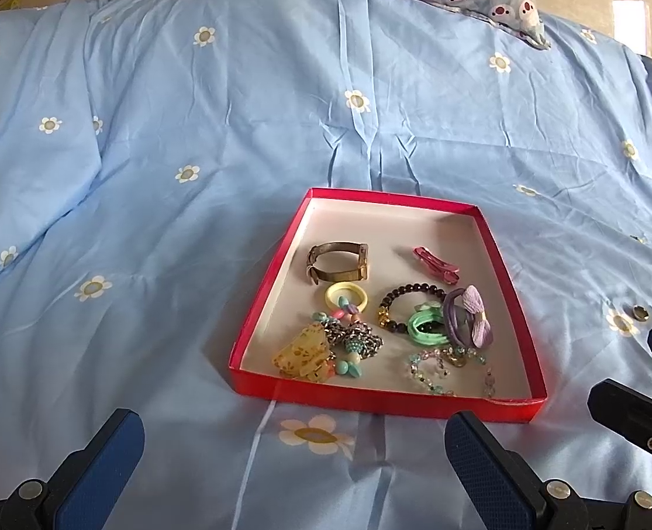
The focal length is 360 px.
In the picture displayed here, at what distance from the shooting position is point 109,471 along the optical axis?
0.222ft

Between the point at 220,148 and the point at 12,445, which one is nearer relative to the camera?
the point at 12,445

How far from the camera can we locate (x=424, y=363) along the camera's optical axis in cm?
25.1

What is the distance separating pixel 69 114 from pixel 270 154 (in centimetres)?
46.8

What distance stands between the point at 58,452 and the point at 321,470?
20.9cm

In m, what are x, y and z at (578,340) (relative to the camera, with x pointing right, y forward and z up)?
(0.223, 0.254, -0.057)

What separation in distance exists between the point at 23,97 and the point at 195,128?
1.353 ft

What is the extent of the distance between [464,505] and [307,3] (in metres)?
0.76

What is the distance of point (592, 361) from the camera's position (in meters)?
0.23

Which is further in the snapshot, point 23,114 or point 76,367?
point 23,114

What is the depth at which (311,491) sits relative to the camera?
152 mm

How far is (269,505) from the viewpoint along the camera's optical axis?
0.473 feet

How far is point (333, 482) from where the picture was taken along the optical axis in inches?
6.13

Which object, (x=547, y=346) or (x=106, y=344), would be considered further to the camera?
(x=106, y=344)

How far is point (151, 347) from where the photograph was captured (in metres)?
0.28

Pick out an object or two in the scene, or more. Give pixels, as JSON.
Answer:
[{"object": "dark bead bracelet", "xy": [411, 300]}]

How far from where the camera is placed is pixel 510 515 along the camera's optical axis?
5.9 cm

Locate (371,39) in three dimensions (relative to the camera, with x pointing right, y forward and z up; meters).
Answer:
(0.095, 0.588, 0.432)
